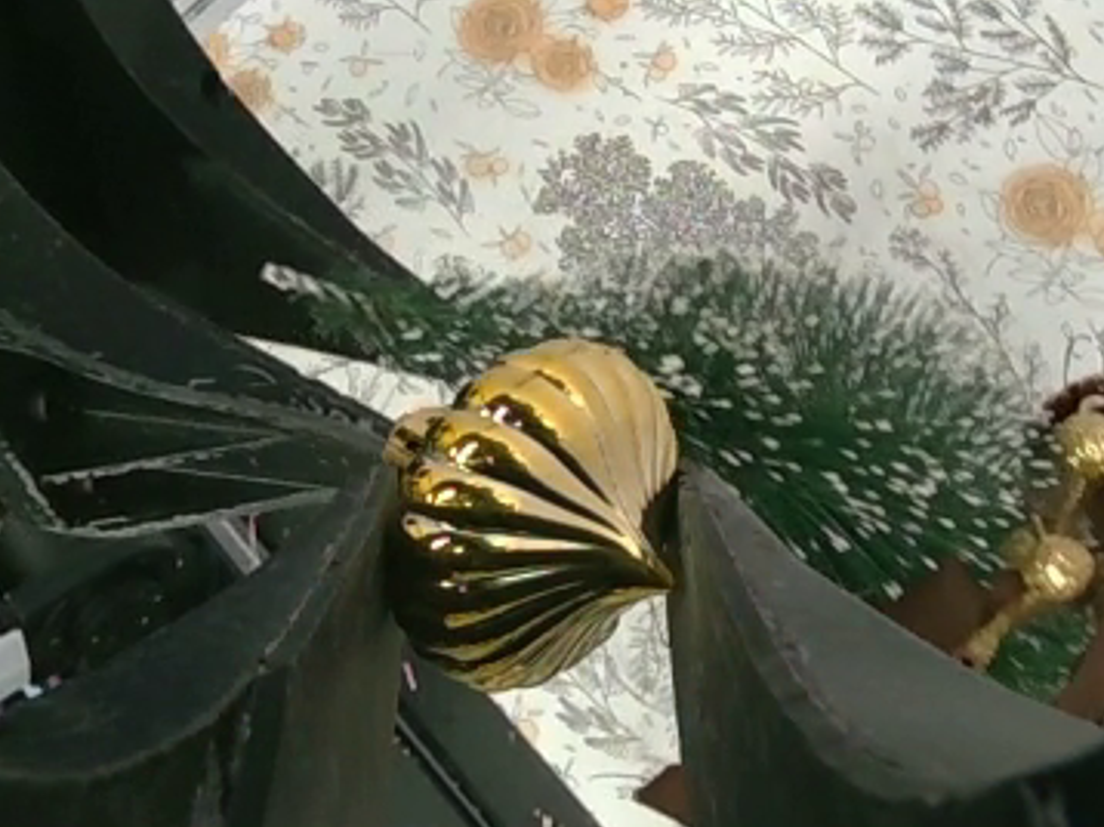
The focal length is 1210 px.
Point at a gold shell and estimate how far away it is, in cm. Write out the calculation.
Location: (535, 482)
Edges: (529, 350), (536, 684)
Span in the image = sqrt((536 - 529)^2 + (684 - 350)^2) = 334 px
Actual span: about 3.9 cm
Distance from the camera = focal length * actual span / span in the image = 1210 * 3.9 / 334 = 14.1 cm
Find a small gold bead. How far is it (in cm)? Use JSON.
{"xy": [1090, 436], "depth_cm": 23.9}
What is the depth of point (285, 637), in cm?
9.0
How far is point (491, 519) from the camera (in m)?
0.134
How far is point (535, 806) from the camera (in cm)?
52.7
